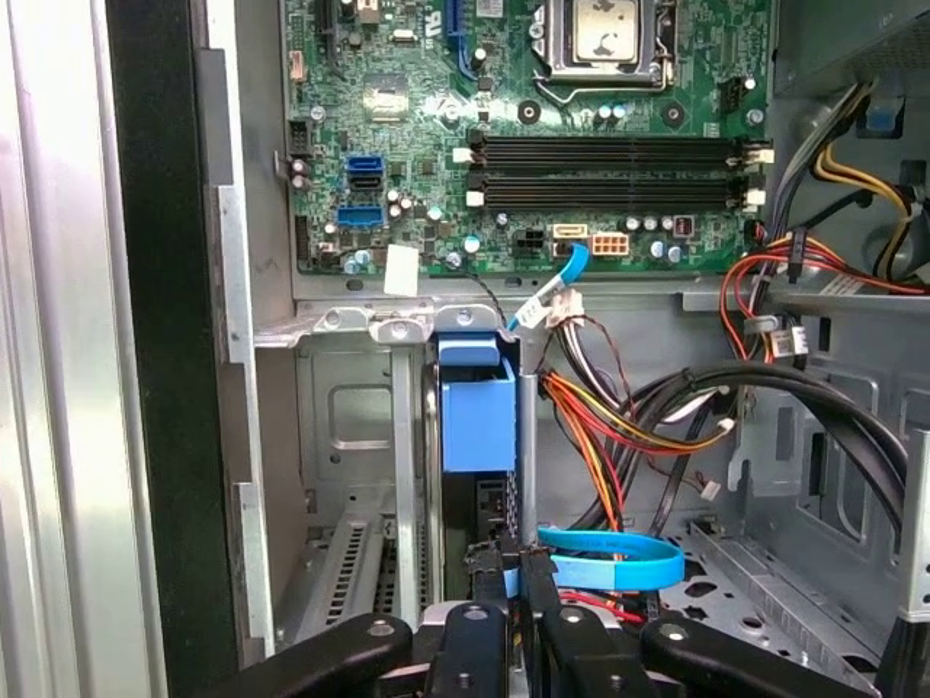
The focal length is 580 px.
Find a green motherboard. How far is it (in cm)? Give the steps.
Location: (483, 134)
Opposite edges: (288, 137), (763, 137)
Span in pixels = 763 − 288 = 475 px
Physical span ≈ 24.6 cm
Distance from the camera = focal length × physical span ÷ span in pixels = 580 × 24.6 ÷ 475 = 30.0 cm
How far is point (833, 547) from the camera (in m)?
0.260
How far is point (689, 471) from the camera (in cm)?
33.7
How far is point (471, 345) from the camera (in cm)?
15.8
